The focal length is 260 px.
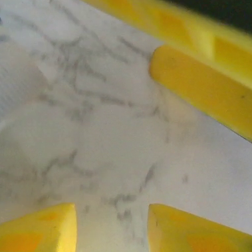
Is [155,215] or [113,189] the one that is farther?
[113,189]

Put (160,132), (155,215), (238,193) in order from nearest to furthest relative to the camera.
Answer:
(155,215) < (160,132) < (238,193)

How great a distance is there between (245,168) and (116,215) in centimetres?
9.5

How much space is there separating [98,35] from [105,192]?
0.07m

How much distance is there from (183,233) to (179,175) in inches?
2.32

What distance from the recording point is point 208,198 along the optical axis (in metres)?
0.14

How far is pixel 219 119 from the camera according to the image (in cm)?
11.4

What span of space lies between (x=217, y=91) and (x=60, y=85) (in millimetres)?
66

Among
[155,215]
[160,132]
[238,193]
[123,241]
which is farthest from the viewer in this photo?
[238,193]

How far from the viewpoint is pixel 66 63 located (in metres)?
0.10

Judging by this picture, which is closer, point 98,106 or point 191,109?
point 98,106

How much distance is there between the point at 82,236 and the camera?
0.10 meters

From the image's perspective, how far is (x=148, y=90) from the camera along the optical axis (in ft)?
0.41

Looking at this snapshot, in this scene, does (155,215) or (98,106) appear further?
(98,106)

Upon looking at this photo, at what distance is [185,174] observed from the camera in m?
0.13

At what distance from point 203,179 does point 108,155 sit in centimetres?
5.9

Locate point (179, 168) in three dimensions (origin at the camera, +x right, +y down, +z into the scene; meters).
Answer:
(0.026, 0.021, 0.129)

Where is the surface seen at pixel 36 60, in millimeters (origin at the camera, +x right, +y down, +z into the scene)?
(-33, -24, 96)

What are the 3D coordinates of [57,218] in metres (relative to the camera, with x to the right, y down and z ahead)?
(-0.021, 0.028, 0.077)

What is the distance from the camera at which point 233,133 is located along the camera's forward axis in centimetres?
15.9

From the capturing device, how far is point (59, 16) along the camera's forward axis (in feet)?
0.34

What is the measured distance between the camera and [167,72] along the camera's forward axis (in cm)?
12.4

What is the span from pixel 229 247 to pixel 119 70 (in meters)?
0.08
